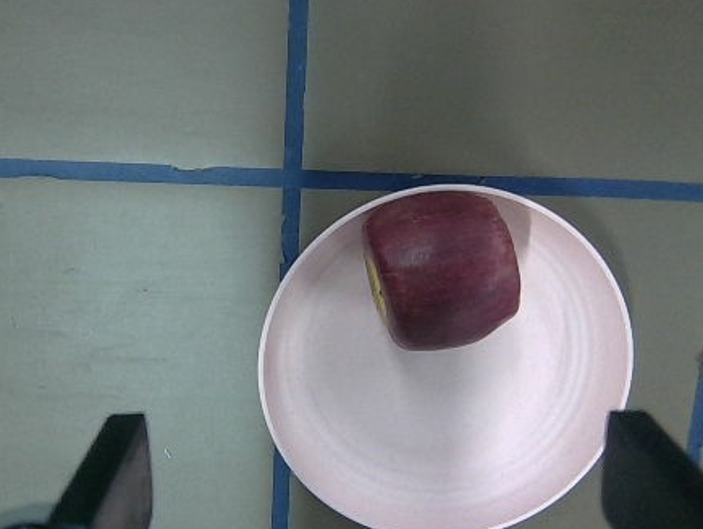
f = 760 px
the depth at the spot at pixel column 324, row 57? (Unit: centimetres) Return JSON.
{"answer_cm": 38.4}
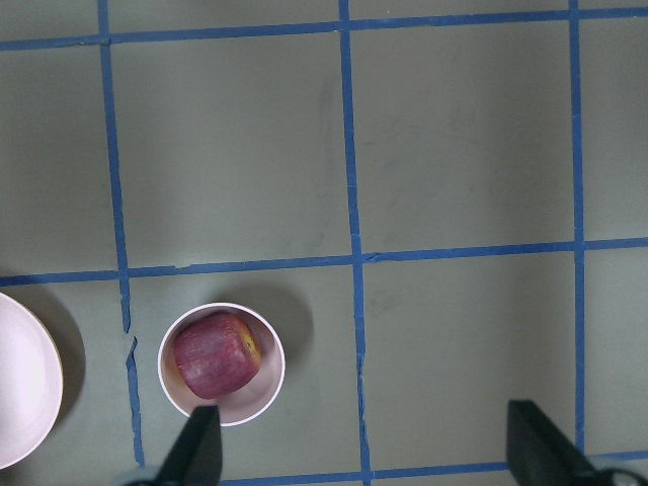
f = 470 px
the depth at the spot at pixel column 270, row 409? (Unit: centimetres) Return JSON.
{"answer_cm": 50.5}
